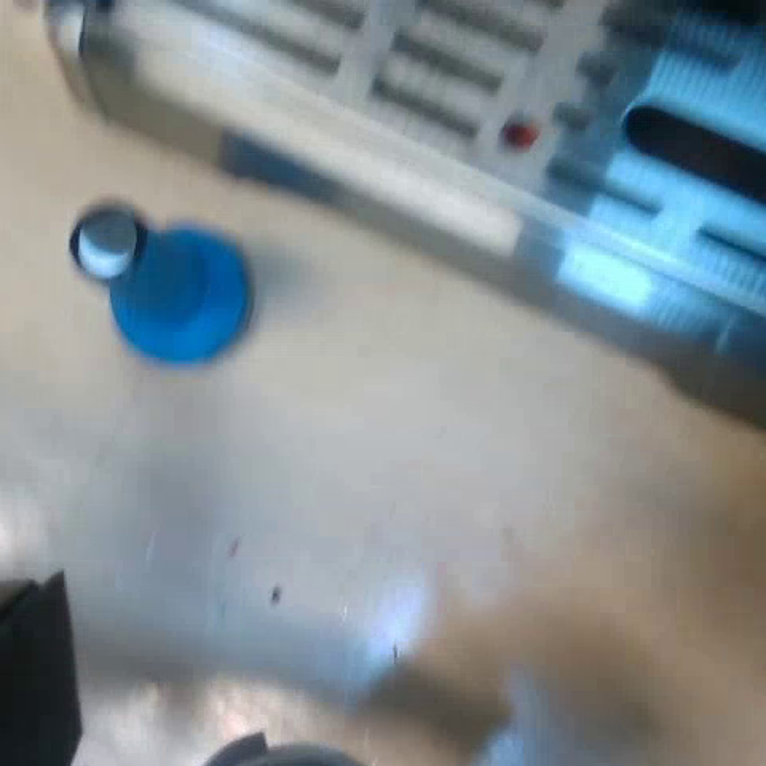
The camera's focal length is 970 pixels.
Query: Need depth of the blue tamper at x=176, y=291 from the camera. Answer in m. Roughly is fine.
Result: Looks like 0.33m.
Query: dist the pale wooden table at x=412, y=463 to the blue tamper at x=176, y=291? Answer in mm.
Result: Close to 101mm.
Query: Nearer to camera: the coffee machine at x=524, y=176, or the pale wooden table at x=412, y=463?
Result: The coffee machine, I think.
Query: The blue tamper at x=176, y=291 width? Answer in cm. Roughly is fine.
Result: Around 5cm, I'd say.
